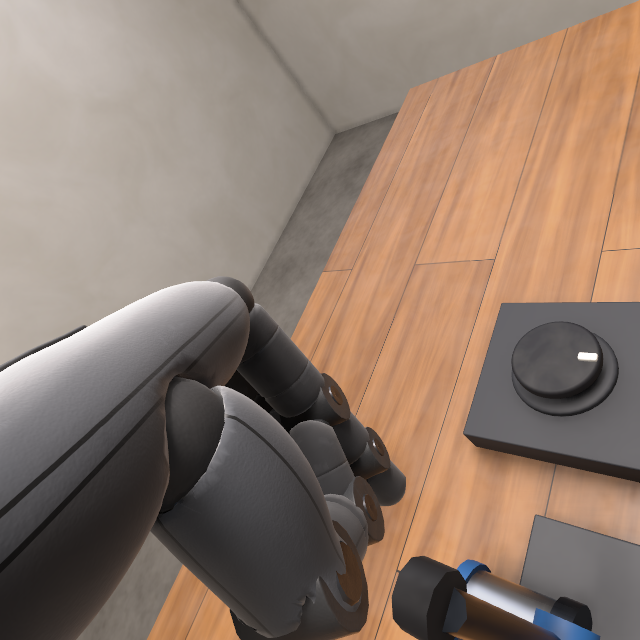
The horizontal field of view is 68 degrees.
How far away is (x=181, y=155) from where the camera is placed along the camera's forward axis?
7.762ft

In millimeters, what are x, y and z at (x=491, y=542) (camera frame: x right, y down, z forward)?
(179, 233, 496)

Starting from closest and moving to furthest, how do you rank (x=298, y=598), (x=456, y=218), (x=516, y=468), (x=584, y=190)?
(x=298, y=598), (x=516, y=468), (x=584, y=190), (x=456, y=218)

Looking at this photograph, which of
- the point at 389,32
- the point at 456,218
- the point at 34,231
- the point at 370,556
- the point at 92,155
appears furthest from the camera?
the point at 389,32

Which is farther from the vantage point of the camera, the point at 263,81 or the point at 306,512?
the point at 263,81

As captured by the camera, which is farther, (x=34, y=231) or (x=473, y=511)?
(x=34, y=231)

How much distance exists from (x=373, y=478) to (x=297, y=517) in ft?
0.247

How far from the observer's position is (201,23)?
243.1cm

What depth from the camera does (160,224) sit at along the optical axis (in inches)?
90.32

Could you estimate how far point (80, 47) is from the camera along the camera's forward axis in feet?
6.639

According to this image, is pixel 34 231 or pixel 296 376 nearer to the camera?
pixel 296 376

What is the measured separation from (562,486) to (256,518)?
0.495 meters

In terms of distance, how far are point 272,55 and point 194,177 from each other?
0.956 m

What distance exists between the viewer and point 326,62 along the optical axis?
2.693m

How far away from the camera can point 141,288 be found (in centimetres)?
223.3

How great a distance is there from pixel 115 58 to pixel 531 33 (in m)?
1.872

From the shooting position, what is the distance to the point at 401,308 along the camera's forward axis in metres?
0.764

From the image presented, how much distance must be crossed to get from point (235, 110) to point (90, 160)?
2.877 feet

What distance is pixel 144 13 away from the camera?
7.279ft

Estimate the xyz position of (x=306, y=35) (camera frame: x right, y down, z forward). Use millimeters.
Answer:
(-74, -1557, 2594)

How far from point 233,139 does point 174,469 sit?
273.5 centimetres

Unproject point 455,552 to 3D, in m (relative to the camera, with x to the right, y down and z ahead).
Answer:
(0.146, 0.251, 0.512)

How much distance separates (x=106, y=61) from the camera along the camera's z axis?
2101 mm
